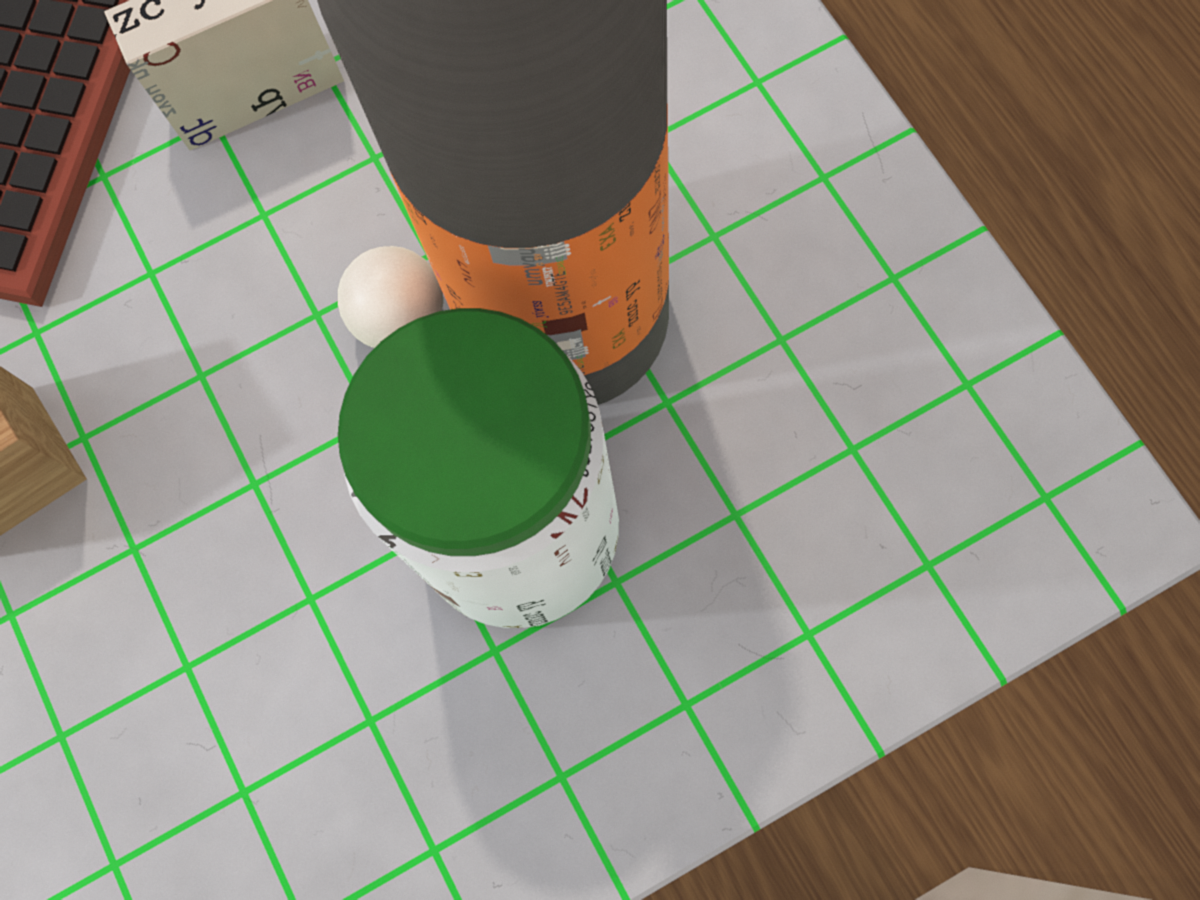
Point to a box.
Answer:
(223, 59)

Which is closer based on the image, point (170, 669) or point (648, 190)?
point (648, 190)

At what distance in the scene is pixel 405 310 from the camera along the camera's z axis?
0.494 m

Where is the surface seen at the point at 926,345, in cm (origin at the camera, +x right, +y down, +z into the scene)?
(13.5, -4.3, 51.6)

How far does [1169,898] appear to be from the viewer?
129.9 cm

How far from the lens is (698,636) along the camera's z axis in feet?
1.599

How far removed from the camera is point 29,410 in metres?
0.505

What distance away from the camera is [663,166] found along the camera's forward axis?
1.264 feet

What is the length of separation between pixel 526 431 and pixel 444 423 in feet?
0.080

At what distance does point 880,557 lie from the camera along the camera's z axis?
19.38 inches

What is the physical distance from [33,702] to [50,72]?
0.279m

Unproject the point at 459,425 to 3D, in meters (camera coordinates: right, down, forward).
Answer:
(-0.041, -0.007, 0.366)

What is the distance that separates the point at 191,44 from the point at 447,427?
0.787 feet

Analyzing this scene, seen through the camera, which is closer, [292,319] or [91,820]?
[91,820]

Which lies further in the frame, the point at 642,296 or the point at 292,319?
the point at 292,319

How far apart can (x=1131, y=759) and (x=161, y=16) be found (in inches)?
48.56

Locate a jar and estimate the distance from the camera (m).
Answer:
(482, 465), 0.362 m

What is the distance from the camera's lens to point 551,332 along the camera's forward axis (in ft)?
1.418

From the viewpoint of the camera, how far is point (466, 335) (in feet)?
1.226
